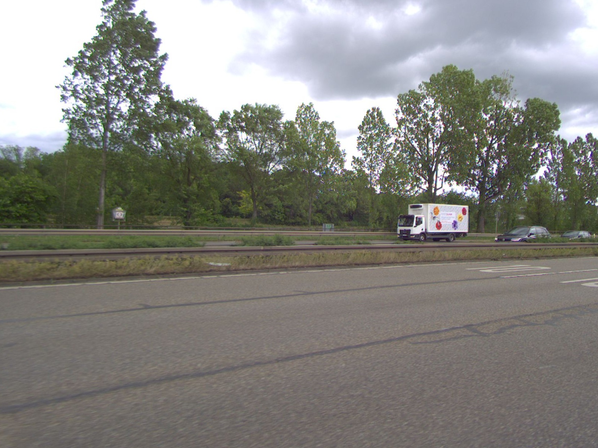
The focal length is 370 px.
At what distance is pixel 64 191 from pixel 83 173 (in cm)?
238

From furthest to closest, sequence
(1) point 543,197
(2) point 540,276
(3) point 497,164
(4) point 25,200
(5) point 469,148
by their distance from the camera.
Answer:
1. (1) point 543,197
2. (3) point 497,164
3. (5) point 469,148
4. (4) point 25,200
5. (2) point 540,276

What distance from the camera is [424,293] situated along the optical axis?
25.3 feet

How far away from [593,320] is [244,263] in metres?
8.63

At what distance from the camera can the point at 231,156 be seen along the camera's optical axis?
113 feet

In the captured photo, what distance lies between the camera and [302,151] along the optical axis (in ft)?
129

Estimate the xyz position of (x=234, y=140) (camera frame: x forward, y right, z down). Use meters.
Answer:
(34.08, -5.77, -7.16)

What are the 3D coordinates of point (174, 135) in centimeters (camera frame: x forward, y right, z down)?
(3483, -1117, -773)

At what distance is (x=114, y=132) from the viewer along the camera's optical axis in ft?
95.8

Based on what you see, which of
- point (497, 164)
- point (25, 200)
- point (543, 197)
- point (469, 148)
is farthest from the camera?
point (543, 197)

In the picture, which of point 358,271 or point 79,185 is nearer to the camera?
point 358,271

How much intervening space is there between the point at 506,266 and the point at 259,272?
903 cm

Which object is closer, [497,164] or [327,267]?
[327,267]

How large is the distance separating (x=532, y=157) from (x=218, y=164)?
4411 centimetres

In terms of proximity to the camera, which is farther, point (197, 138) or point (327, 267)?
point (197, 138)

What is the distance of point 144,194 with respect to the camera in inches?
1307

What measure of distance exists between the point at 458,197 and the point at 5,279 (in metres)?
54.9

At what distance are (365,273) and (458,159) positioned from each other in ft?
139

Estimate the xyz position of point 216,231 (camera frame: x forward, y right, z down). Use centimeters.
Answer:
(3449, -742, 70)

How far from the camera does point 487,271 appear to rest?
36.8ft

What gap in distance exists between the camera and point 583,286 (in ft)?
28.6

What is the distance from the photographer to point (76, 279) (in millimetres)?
8948

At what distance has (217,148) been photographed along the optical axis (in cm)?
3593
